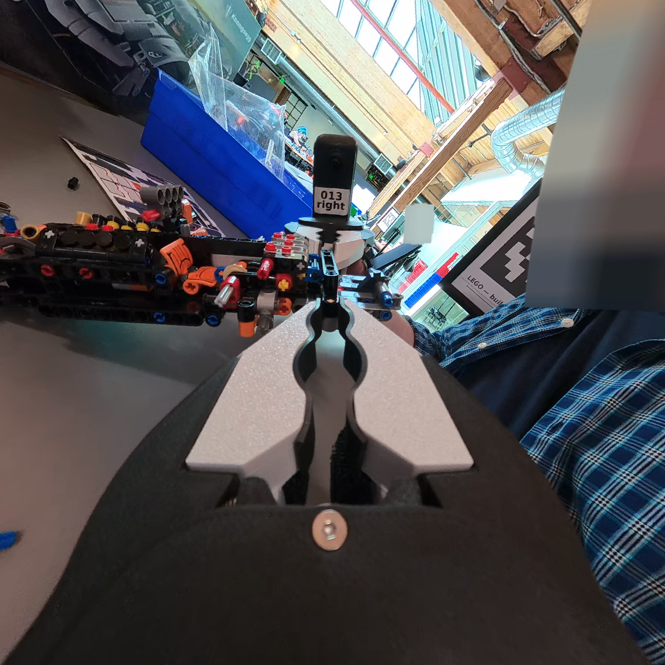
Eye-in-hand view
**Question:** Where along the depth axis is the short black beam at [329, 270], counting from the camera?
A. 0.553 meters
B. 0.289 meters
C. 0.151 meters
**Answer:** C. 0.151 meters

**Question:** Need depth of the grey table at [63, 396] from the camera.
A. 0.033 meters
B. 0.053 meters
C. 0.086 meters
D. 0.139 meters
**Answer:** D. 0.139 meters

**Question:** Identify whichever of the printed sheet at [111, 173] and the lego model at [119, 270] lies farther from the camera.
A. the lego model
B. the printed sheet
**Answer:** B. the printed sheet

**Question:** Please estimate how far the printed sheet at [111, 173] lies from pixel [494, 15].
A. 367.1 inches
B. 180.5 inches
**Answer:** B. 180.5 inches

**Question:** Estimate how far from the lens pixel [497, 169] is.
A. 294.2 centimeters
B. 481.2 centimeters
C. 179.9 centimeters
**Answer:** B. 481.2 centimeters

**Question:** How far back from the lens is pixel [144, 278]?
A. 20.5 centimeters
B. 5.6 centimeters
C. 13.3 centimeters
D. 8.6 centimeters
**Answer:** C. 13.3 centimeters

